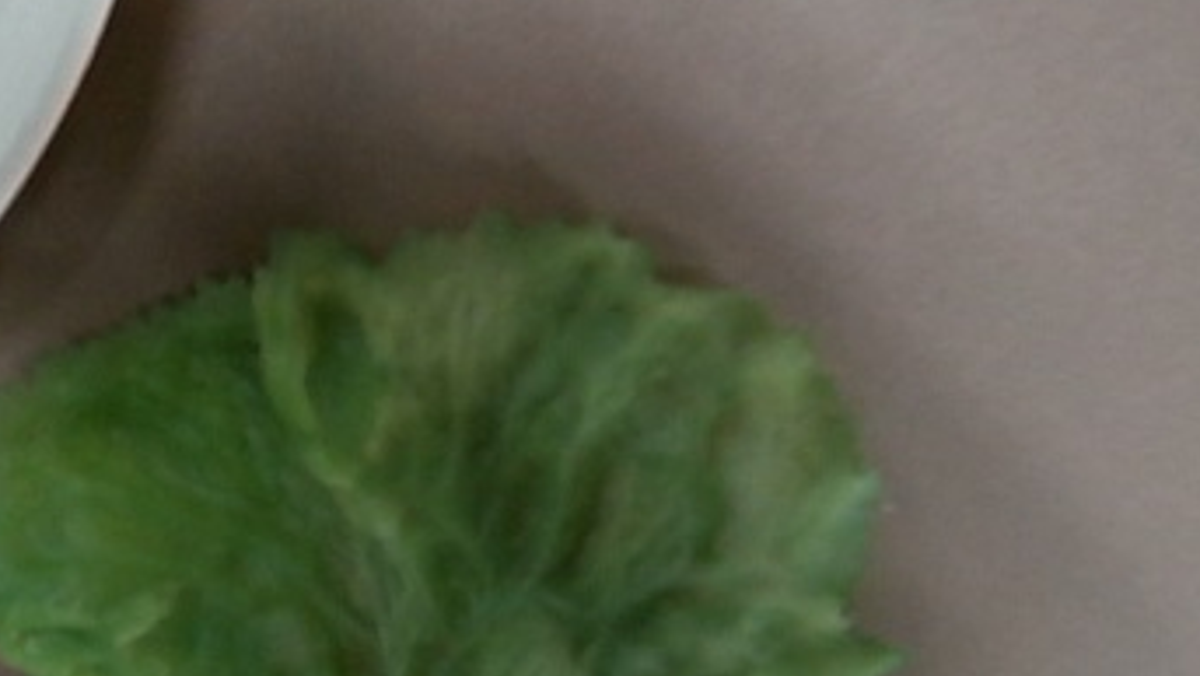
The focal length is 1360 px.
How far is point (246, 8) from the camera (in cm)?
16.6
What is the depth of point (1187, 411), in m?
0.177
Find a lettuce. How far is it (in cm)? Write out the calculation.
Pixel: (414, 579)
Endpoints: (22, 672), (883, 672)
Apparent size = 883 - 22 = 861 px
True size: about 10.7 cm
Depth = focal length * true size / apparent size = 1360 * 10.7 / 861 = 16.9 cm
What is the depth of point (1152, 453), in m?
0.178
